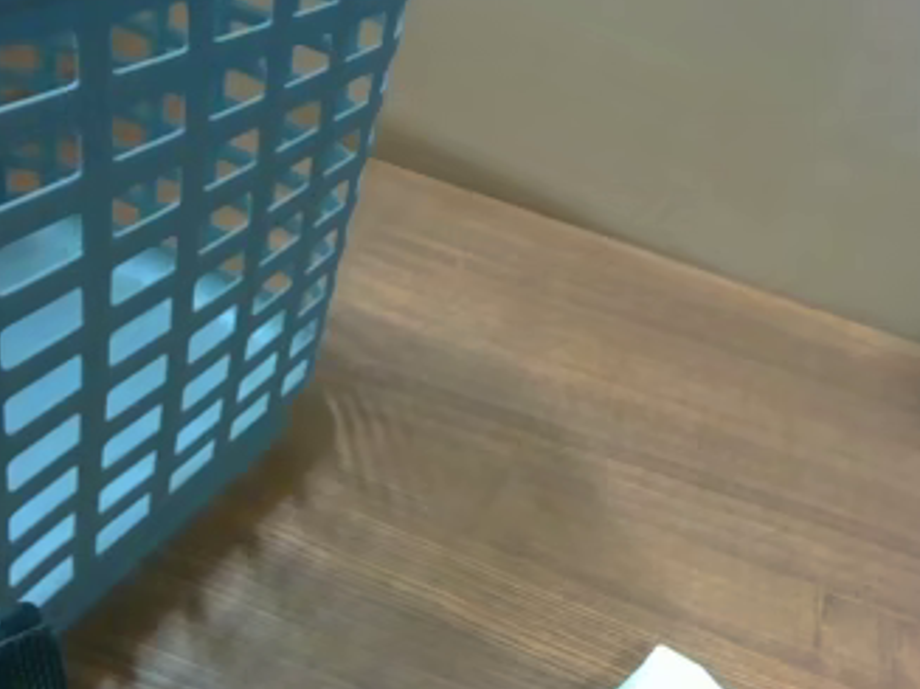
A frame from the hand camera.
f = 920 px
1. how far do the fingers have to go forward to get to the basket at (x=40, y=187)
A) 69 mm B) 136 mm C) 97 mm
B
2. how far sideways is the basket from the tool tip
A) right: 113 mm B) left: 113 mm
B
